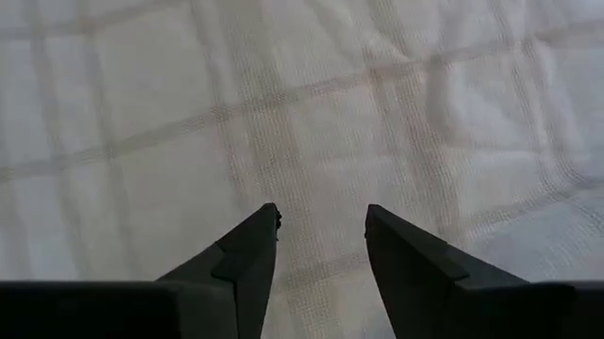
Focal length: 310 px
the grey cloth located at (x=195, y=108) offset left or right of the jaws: 5.7 cm to the left
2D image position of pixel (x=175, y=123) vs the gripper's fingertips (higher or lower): higher
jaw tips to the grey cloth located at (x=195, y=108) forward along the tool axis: 3.8 cm
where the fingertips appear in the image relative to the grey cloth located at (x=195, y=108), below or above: below
